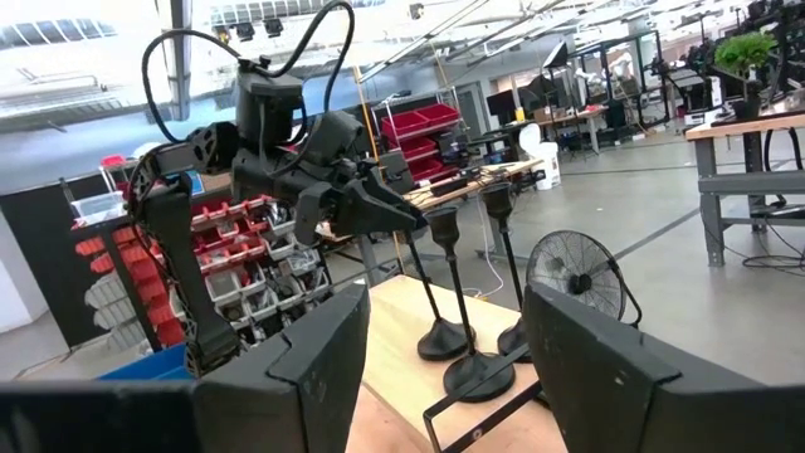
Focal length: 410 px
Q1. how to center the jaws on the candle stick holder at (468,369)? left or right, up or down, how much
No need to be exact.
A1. right by 50 millimetres, down by 203 millimetres

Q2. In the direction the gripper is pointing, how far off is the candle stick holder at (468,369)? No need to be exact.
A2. about 220 millimetres

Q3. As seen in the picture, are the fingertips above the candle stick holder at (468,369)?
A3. yes

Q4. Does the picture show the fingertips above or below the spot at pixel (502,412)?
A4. above

